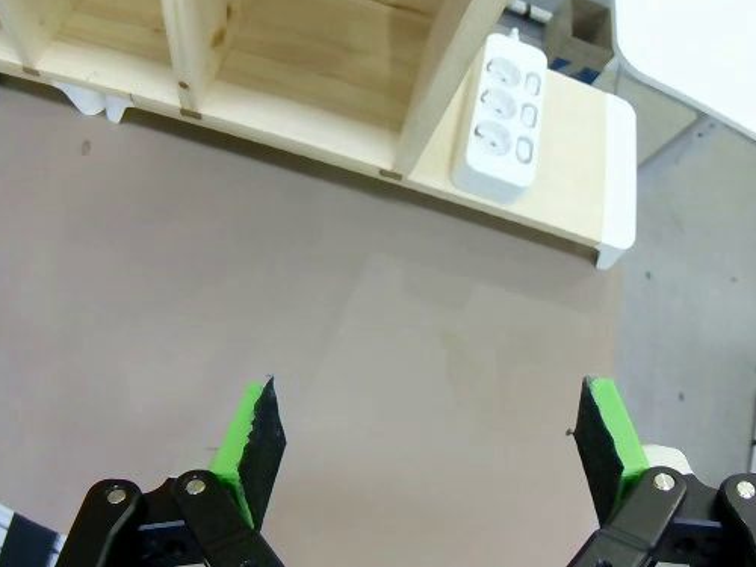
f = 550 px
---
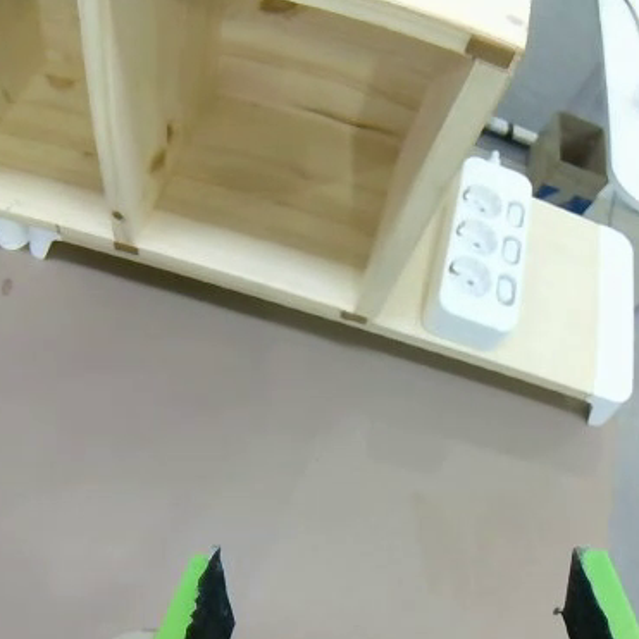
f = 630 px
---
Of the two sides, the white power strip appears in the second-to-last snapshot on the right.
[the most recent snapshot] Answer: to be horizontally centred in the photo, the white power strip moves left.
